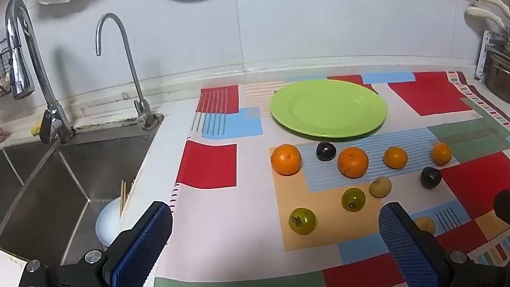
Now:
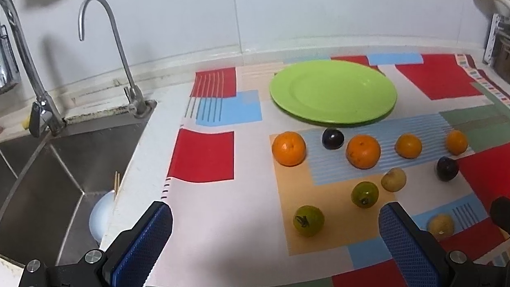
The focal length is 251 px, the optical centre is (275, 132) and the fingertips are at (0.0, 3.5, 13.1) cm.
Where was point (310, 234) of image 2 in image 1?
[304, 233]
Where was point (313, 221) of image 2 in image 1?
[306, 222]
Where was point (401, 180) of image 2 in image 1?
[387, 187]
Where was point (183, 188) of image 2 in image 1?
[190, 193]
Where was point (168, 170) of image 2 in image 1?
[176, 177]
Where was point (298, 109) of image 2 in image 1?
[295, 124]
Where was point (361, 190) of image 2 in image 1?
[350, 195]
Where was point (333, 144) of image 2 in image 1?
[326, 156]
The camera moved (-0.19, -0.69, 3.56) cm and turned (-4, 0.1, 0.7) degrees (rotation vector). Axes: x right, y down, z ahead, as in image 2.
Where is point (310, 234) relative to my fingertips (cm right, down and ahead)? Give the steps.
Same point in image 1: (304, 233)
Lens distortion: small
With the camera's turn undone = (304, 233) rotated by (4, -0.1, -0.7) degrees = (304, 213)
Parallax in y = 213 - 234 = -21 px
Pixels from centre = 213 - 132 = 81 px
Depth = (focal length · move down - pixels from centre · move ahead) / parallax = (251 · (-0.69) - 81 · 3.56) / (-21) = (-173.19 - 288.36) / (-21) = -461.55 / (-21) = 22.0 cm
Right of the camera ≈ 3.3 cm
Down from the camera ≈ 9.5 cm
From the fingertips = (right, down, depth) - fingertips = (3.3, 9.5, 22.0) - (0.0, 3.5, 13.1) = (3.3, 6.0, 8.9) cm
Between the fingers? no
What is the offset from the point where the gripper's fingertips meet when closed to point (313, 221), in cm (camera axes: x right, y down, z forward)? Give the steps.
Same point in image 1: (306, 222)
Lens distortion: small
With the camera's turn undone = (306, 222) rotated by (4, -0.1, -0.7) degrees = (306, 202)
Parallax in y = 202 - 221 = -19 px
Pixels from centre = 202 - 132 = 70 px
Depth = (focal length · move down - pixels from centre · move ahead) / parallax = (251 · (-0.69) - 70 · 3.56) / (-19) = (-173.19 - 249.2) / (-19) = -422.39 / (-19) = 22.2 cm
Right of the camera ≈ 3.6 cm
Down from the camera ≈ 8.3 cm
From the fingertips = (right, down, depth) - fingertips = (3.6, 8.3, 22.2) - (0.0, 3.5, 13.1) = (3.6, 4.8, 9.1) cm
Between the fingers? no
